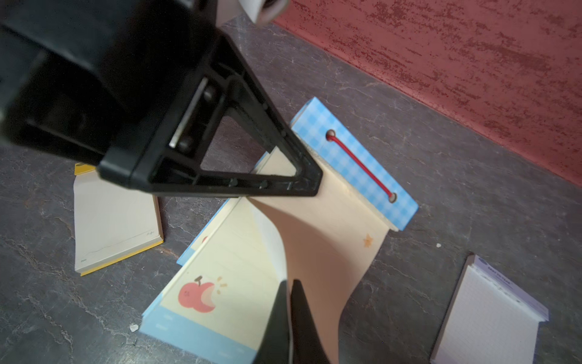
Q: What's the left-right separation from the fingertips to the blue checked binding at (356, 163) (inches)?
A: right by 1.5 in
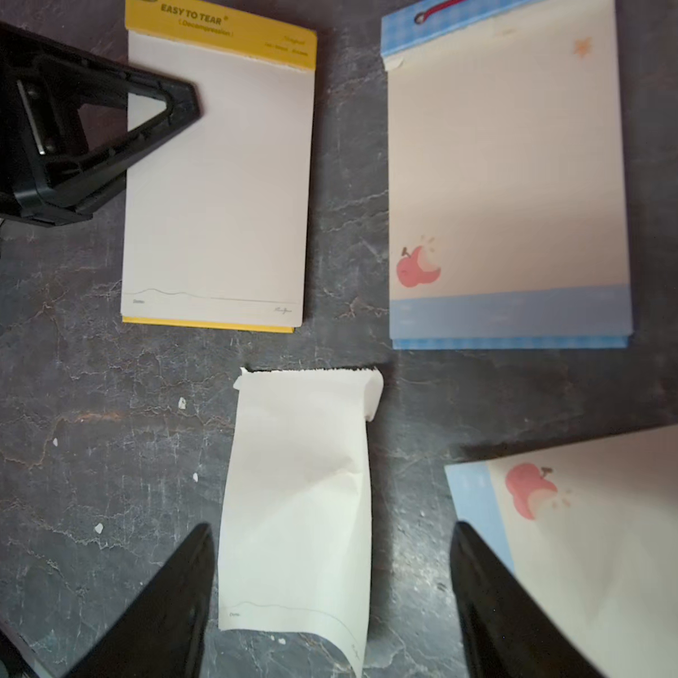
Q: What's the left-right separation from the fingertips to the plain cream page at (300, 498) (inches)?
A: left by 0.6 in
